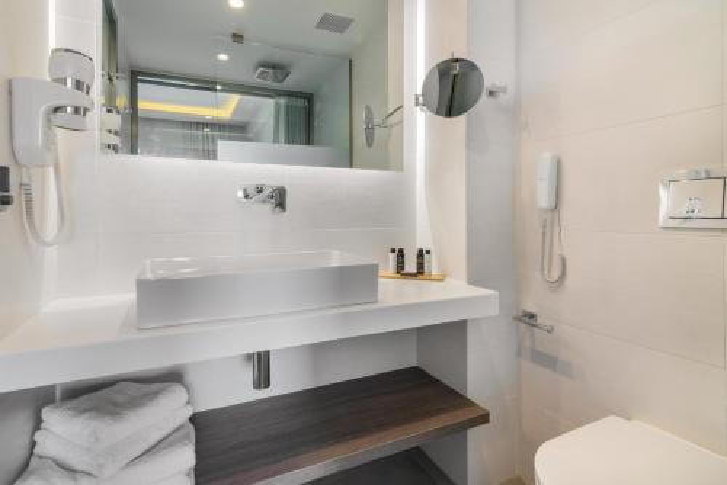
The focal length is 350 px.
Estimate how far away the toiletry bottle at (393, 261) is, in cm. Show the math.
Endpoints: (392, 247), (392, 274)
Actual size ≈ 12.6 cm
Size in the image = 274 - 247 = 27 px
Distance = focal length · actual size / size in the image = 350 · 12.6 / 27 = 163.3 cm
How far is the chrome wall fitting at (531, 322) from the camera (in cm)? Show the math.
Endpoints: (515, 314), (553, 330)
Actual size ≈ 17.8 cm
Size in the image = √((553 - 515)² + (330 - 314)²) = 41 px
Distance = focal length · actual size / size in the image = 350 · 17.8 / 41 = 152.0 cm
